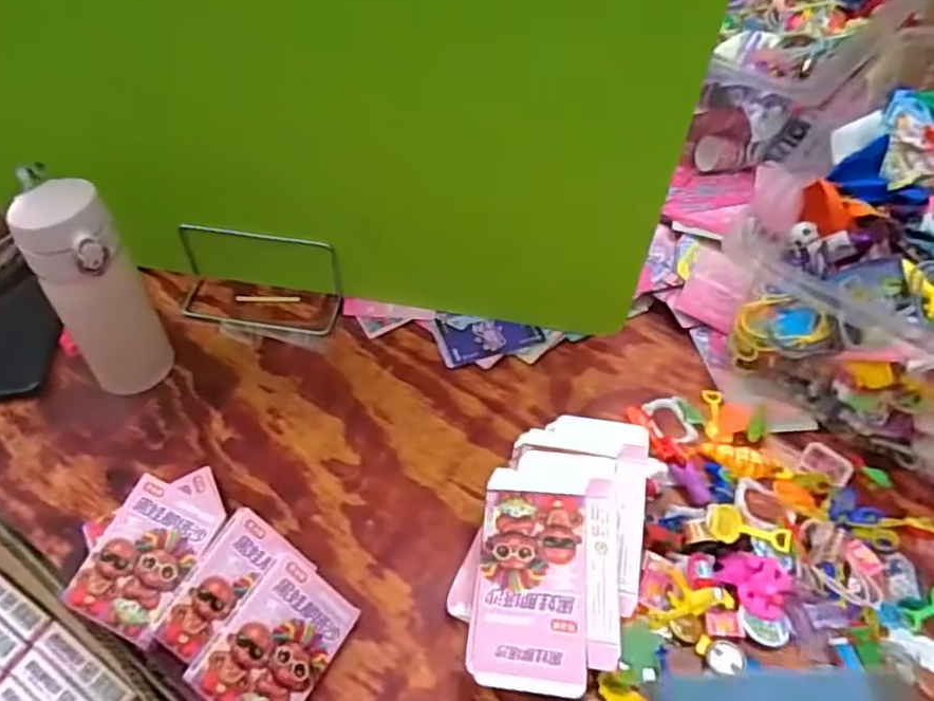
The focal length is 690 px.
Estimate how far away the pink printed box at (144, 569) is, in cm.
46.1
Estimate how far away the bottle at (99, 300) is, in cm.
53.4
